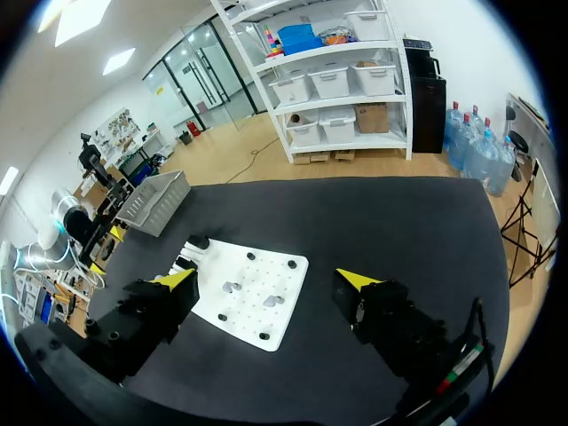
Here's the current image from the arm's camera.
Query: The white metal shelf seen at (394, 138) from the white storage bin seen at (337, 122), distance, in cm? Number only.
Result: 53.5
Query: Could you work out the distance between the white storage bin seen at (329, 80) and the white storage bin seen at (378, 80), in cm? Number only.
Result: 35.7
